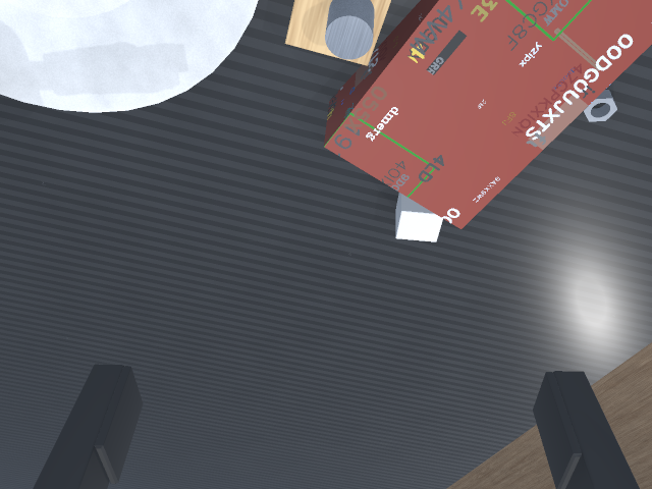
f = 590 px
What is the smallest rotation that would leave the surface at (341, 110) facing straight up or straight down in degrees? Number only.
90
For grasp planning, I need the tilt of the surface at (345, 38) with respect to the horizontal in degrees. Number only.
0
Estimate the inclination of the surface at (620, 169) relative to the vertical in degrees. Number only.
90
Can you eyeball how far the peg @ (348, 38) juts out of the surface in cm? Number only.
2.3
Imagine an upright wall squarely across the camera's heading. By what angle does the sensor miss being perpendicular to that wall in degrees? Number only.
50
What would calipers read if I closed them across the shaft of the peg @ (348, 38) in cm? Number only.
2.2
